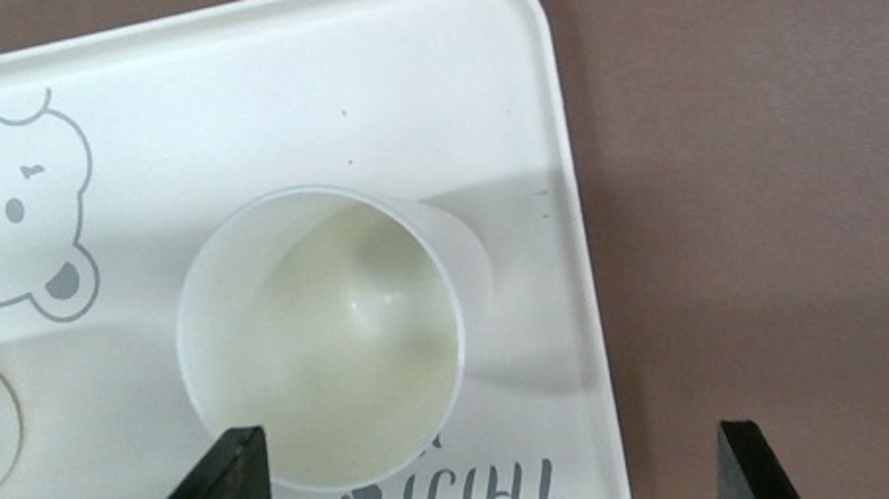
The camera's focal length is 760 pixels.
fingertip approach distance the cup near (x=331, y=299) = 0.11m
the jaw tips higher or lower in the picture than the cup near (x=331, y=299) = Lower
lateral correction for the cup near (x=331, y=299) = Left
